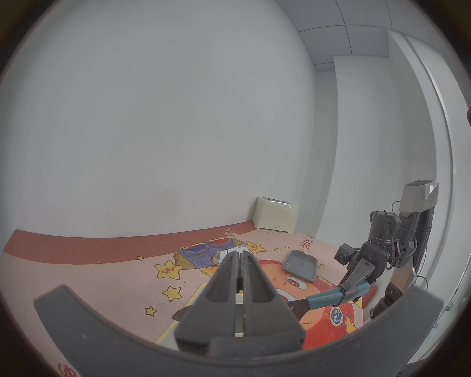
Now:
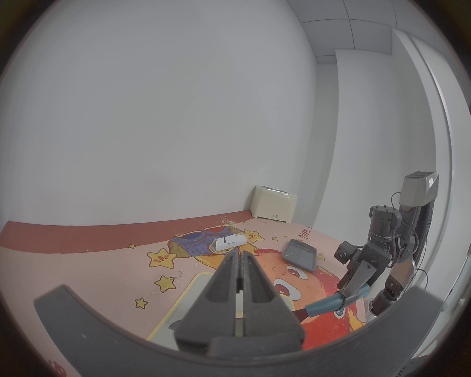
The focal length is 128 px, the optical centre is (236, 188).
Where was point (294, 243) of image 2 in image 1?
[295, 254]
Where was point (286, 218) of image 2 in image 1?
[288, 228]
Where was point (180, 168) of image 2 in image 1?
[185, 183]
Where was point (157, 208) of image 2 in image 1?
[163, 221]
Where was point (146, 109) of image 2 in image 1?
[151, 128]
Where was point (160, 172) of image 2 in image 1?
[166, 188]
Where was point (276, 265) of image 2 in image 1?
[276, 276]
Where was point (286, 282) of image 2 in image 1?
[286, 292]
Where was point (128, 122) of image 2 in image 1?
[135, 141]
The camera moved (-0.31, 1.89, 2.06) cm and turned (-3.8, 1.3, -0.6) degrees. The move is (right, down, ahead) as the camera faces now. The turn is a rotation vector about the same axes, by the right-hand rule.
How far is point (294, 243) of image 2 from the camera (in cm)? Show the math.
Same point in image 1: (295, 254)
Lens distortion: too large to triangulate
Depth ≈ 43.6 cm
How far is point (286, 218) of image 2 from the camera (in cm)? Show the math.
Same point in image 1: (288, 228)
Lens distortion: small
Corrected for the turn = (288, 228) rotated by (3.8, -1.3, 0.6) degrees = (283, 219)
Parallax in x = 283 - 286 = -3 px, too small to triangulate
Depth ≈ 65.6 cm
